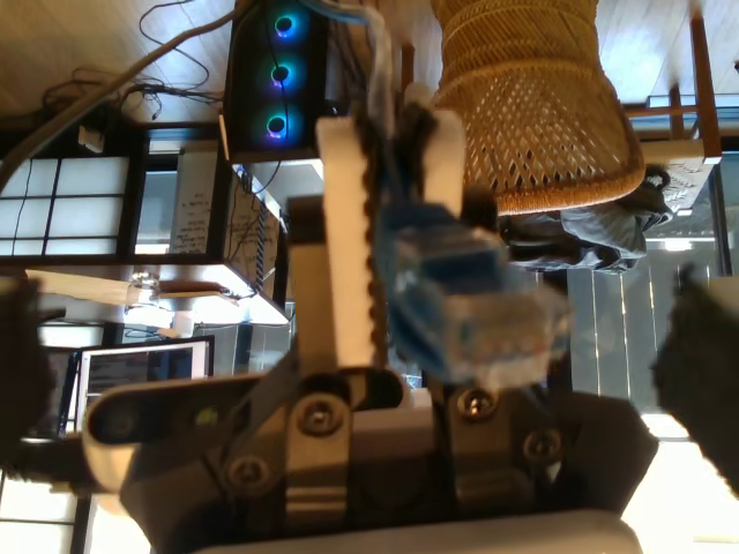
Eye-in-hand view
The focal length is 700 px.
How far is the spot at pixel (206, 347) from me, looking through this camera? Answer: 2.112 m.
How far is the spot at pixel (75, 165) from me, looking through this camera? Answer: 2.614 m.
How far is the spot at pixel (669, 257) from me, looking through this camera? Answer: 3.152 m.
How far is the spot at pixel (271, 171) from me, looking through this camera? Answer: 1.853 m.
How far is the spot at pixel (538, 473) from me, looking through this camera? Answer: 0.130 m.
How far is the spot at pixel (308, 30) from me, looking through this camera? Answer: 1.840 m.
